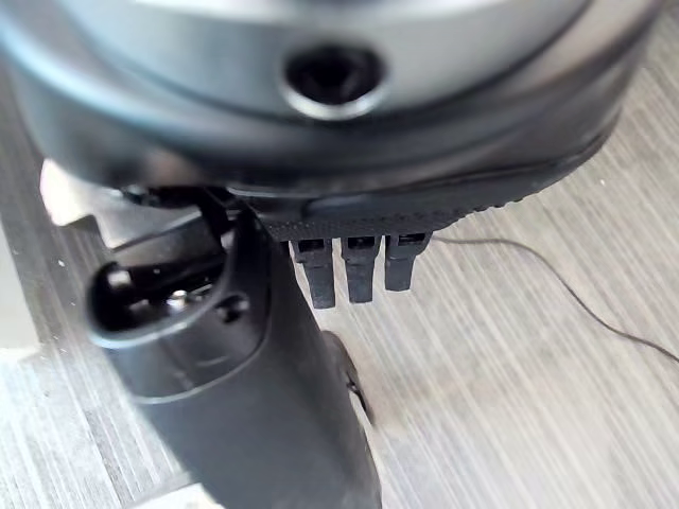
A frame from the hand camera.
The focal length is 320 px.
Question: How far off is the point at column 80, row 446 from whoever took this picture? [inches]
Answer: 23.4 inches.

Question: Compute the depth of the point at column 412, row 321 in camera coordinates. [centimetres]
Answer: 59.2 centimetres.

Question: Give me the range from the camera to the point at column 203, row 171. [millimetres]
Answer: 51 millimetres.

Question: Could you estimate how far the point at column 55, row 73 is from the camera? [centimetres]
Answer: 4.2 centimetres.

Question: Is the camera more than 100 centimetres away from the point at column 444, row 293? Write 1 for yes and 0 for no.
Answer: 0

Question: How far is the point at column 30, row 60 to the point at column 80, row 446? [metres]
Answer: 0.798 metres.

